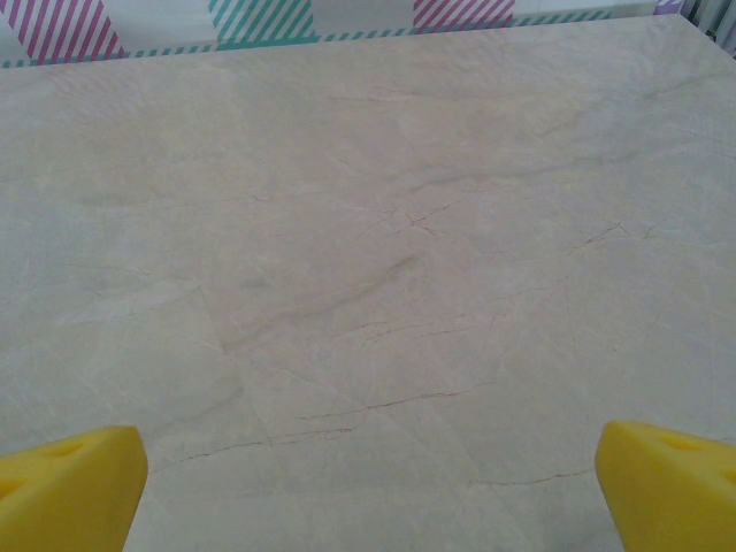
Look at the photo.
Query: What distance is the surface at 549,131 from the camera at? Round it.
Result: Approximately 27 centimetres.
Query: What's the distance from my viewpoint to the surface at 332,222? Round it.
Result: Approximately 23 centimetres.
Query: Report the depth value at the surface at 280,420. Round it.
Result: Approximately 17 centimetres.
Query: How far off is the surface at 280,420 from the surface at 167,135? Round it.
Result: Approximately 22 centimetres.
Query: Not the pixel distance, the real one: how far is the surface at 549,131 from the surface at 102,145? Round it.
Result: Approximately 28 centimetres.
Query: What's the depth of the surface at 704,20 in this frame? Round it.
Result: Approximately 38 centimetres.
Query: How much distance separates the camera from the surface at 167,135? Round it.
Result: Approximately 30 centimetres.
